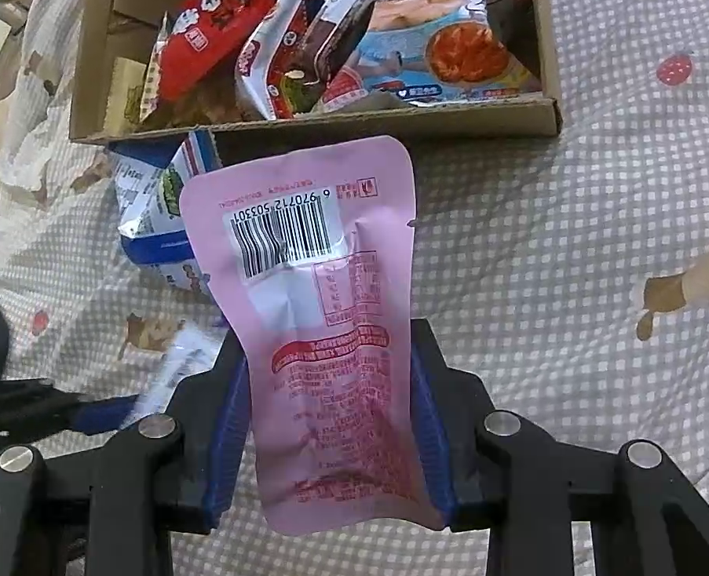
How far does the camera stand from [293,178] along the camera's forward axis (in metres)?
0.105

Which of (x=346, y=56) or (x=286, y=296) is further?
(x=346, y=56)

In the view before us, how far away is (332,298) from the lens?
108 mm

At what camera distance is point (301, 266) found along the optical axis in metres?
0.107

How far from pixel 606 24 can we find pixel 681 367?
0.185m

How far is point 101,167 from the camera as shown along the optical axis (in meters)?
0.365

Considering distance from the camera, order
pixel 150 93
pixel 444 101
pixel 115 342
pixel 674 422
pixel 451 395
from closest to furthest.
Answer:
1. pixel 451 395
2. pixel 674 422
3. pixel 444 101
4. pixel 150 93
5. pixel 115 342

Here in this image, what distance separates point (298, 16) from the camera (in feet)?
0.704

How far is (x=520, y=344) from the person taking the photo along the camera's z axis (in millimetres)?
202

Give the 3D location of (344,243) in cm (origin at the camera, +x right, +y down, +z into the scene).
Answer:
(-0.2, -1.0, 10.7)

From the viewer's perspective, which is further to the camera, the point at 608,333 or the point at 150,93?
the point at 150,93

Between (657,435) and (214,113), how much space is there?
296mm

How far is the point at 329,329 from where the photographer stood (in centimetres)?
10.9

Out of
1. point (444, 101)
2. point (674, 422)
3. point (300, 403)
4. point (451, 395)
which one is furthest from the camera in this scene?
point (444, 101)

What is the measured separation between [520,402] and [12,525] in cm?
18.7

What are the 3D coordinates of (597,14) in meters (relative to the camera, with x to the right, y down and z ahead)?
(0.142, -0.149, 0.218)

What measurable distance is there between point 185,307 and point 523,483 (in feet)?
0.837

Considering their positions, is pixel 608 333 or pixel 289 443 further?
pixel 608 333

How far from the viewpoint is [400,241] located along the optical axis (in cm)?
10.8

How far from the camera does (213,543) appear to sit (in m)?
0.224

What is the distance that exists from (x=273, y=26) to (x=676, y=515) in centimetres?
24.7

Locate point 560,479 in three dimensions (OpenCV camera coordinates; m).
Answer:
(0.033, 0.032, 0.068)

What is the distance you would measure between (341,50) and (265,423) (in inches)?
6.90
